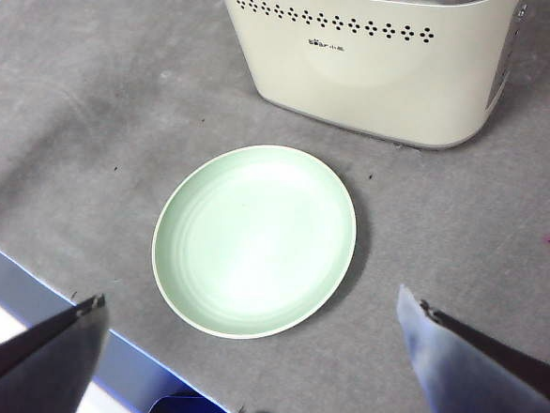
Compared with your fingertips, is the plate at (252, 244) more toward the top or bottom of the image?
top
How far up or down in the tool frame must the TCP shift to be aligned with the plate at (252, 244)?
down by 95 millimetres
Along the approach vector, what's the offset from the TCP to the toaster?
approximately 232 millimetres
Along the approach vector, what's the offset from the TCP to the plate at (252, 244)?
approximately 261 millimetres
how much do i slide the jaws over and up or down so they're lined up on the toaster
right by 120 millimetres and up by 63 millimetres
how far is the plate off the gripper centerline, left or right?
left by 3 millimetres
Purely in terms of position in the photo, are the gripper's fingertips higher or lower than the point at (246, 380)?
higher
